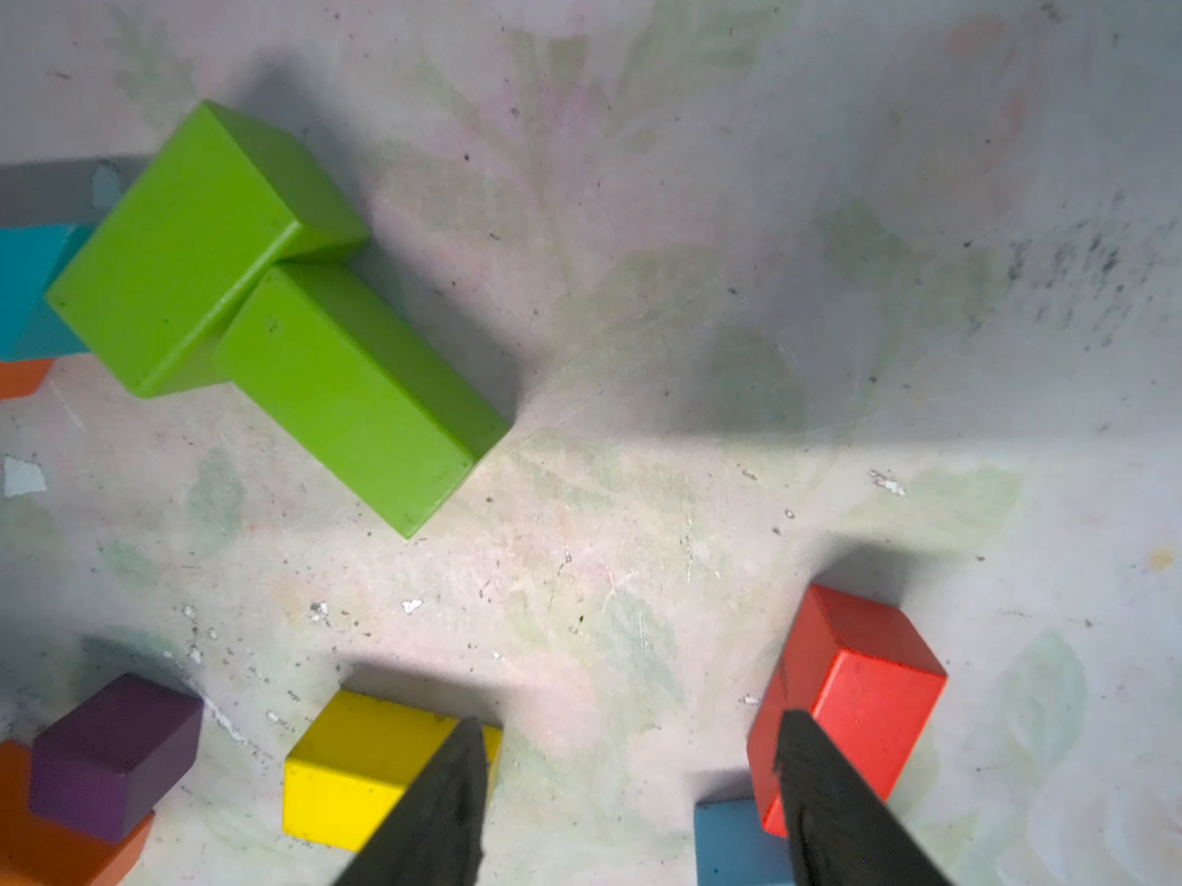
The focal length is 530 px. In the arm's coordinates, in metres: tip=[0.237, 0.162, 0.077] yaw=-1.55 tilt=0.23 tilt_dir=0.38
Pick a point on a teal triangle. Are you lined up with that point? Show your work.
Teal triangle: pixel (9, 271)
Spot straight below the gripper: (637, 549)
Gap right in the image ≈ -0.144 m
Gap up in the image ≈ 0.074 m
Image right, in the arm's axes = (cos(yaw), sin(yaw)) = (cos(-1.55), sin(-1.55)) = (0.021, -1.000)
Image up, in the arm's axes = (-sin(yaw), cos(yaw)) = (1.000, 0.021)
Move = gap right · image right + gap up · image up = -0.144 · (0.021, -1.000) + 0.074 · (1.000, 0.021) = (0.071, 0.146) m
Goal = tip + move = (0.237, 0.162) + (0.071, 0.146) = (0.308, 0.308) m
Length of the move = √(0.071² + 0.146²) = 0.162 m
Lined up (within 0.02 m)? 0.162 ≥ 0.02, so no
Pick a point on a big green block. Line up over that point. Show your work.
Big green block: pixel (233, 202)
Spot straight below the gripper: (637, 549)
Gap right in the image ≈ -0.088 m
Gap up in the image ≈ 0.088 m
Image right, in the arm's axes = (cos(yaw), sin(yaw)) = (cos(-1.55), sin(-1.55)) = (0.021, -1.000)
Image up, in the arm's axes = (-sin(yaw), cos(yaw)) = (1.000, 0.021)
Move = gap right · image right + gap up · image up = -0.088 · (0.021, -1.000) + 0.088 · (1.000, 0.021) = (0.086, 0.090) m
Goal = tip + move = (0.237, 0.162) + (0.086, 0.090) = (0.323, 0.252) m
Length of the move = √(0.086² + 0.090²) = 0.124 m
Lined up before moving (within 0.02 m)? 0.124 ≥ 0.02, so no
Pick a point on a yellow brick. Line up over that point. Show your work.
Yellow brick: pixel (367, 744)
Spot straight below the gripper: (637, 549)
Gap right in the image ≈ -0.082 m
Gap up in the image ≈ -0.057 m
Image right, in the arm's axes = (cos(yaw), sin(yaw)) = (cos(-1.55), sin(-1.55)) = (0.021, -1.000)
Image up, in the arm's axes = (-sin(yaw), cos(yaw)) = (1.000, 0.021)
Move = gap right · image right + gap up · image up = -0.082 · (0.021, -1.000) + (-0.057) · (1.000, 0.021) = (-0.059, 0.081) m
Goal = tip + move = (0.237, 0.162) + (-0.059, 0.081) = (0.178, 0.243) m
Length of the move = √((-0.059)² + 0.081²) = 0.100 m
Lined up before moving (within 0.02 m)? 0.100 ≥ 0.02, so no
